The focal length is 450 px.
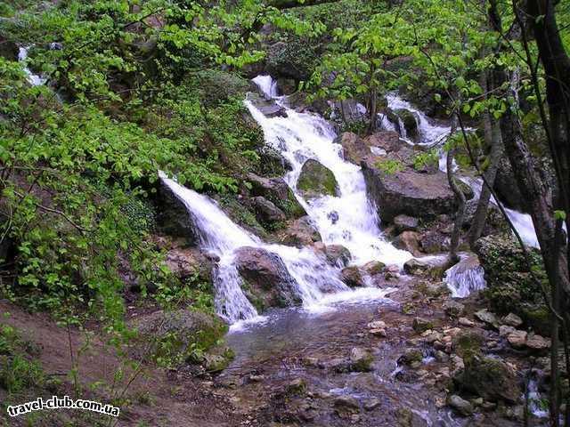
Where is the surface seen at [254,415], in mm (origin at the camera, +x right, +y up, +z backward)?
(-380, -2504, -5598)

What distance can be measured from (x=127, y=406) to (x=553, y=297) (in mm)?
4024

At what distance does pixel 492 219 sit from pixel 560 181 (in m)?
13.4

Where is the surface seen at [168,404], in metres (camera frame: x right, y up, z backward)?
(-1.39, -2.28, -5.41)

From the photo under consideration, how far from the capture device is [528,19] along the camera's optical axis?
117 inches

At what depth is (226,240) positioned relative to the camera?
11.2 metres

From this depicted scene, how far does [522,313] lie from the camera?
25.7ft

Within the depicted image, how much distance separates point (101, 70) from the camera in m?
4.77

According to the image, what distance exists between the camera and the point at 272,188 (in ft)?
46.6

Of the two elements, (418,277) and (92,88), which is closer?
(92,88)

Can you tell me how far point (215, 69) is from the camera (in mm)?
14578

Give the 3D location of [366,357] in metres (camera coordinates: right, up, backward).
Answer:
(1.26, -2.23, -7.03)

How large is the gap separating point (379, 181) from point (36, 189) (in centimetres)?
1107

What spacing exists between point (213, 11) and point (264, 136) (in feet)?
40.7

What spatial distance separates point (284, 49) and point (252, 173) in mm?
12414

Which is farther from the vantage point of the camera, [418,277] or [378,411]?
[418,277]

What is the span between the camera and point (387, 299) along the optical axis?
34.0ft

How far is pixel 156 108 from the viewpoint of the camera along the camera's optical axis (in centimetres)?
1082

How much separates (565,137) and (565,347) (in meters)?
1.26

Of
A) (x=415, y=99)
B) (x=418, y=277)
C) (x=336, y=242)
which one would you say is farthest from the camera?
(x=415, y=99)

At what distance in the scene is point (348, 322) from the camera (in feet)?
29.5

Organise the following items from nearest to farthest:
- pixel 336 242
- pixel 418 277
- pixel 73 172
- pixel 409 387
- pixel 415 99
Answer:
pixel 73 172 → pixel 409 387 → pixel 418 277 → pixel 336 242 → pixel 415 99

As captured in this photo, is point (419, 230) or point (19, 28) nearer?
point (19, 28)
